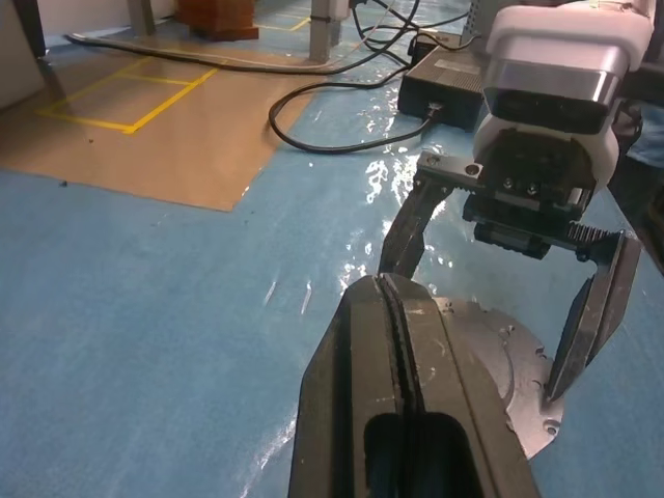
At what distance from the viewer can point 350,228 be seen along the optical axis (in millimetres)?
336

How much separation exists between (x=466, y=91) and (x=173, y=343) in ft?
1.44

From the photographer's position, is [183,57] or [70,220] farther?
[183,57]

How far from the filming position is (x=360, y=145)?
440mm

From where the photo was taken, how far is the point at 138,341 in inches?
9.21

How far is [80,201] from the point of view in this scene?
13.12 inches

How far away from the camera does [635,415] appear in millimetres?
216

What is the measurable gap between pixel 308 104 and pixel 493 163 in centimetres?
39.7

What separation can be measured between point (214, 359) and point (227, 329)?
0.02 m

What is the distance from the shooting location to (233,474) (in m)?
0.18

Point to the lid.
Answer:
[488,357]

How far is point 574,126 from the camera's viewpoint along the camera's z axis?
153 millimetres

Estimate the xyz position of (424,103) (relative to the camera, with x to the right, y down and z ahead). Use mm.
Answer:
(116, -193, 522)

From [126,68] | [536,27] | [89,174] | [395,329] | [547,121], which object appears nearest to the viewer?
[395,329]

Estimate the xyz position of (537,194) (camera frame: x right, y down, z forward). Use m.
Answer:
(0.087, -0.025, 0.174)

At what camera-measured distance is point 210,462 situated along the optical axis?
18.7cm

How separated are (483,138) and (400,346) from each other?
157mm

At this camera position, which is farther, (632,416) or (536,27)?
(632,416)
